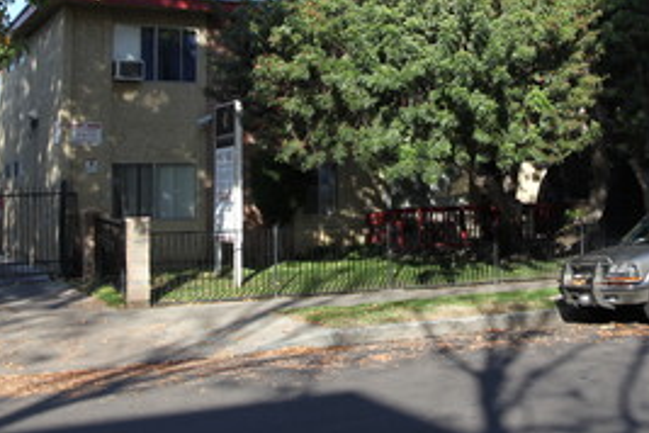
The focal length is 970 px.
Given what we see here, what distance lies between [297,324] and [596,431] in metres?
7.16

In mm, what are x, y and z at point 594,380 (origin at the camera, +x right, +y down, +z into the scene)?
(2655, 1599, 9509)

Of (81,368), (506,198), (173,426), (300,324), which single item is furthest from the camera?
(506,198)

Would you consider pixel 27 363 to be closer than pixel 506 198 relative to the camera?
Yes

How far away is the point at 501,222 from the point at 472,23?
717 centimetres

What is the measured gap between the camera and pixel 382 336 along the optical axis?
1351cm

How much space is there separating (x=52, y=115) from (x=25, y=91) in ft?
13.3

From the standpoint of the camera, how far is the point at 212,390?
10107mm

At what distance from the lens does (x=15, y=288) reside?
19266mm

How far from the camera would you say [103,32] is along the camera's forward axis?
71.9 ft

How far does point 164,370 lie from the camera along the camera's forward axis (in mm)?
11620

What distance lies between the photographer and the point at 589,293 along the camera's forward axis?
539 inches

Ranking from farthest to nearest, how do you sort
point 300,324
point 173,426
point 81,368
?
point 300,324 > point 81,368 > point 173,426

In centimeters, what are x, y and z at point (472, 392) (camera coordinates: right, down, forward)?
(142, 165, 927)

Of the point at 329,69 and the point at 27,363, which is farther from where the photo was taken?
the point at 329,69

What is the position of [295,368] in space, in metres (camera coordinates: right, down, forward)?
(-0.30, 1.70, 11.30)

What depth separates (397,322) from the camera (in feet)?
46.1

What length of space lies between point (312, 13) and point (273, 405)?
10.00m

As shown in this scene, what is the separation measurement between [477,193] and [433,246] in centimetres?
237

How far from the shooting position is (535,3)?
16.1 metres

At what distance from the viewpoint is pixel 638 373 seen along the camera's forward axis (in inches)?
386

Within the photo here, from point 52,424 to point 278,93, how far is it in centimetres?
1066
